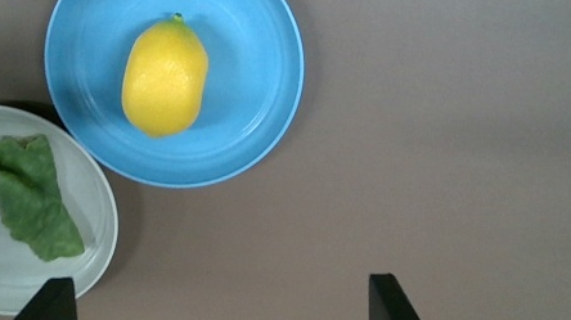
Query: Counting sideways only, which of the dark green lettuce or the lemon sits farther from the left side of the frame?
Result: the lemon
Query: Were the photo printed and hung upside down on a wall, which of the dark green lettuce or the lemon would be seen nearer the floor?
Result: the lemon
Query: Reading the photo as a north-up map, which of the lemon or the dark green lettuce would you reach first when walking in from its southern edge?
Result: the dark green lettuce
Query: Scanning sideways across the image, starting from which edge, right or left, would the dark green lettuce turn up later?
Result: right
